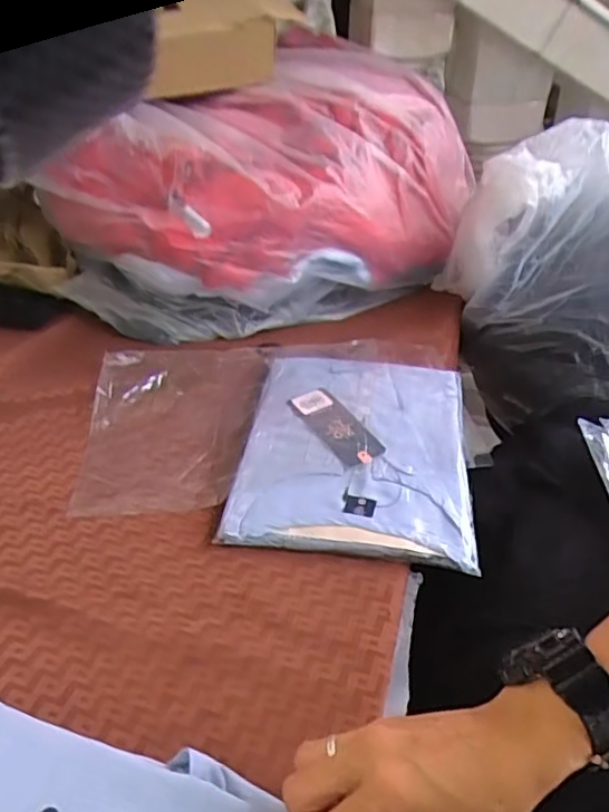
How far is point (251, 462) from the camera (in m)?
0.62
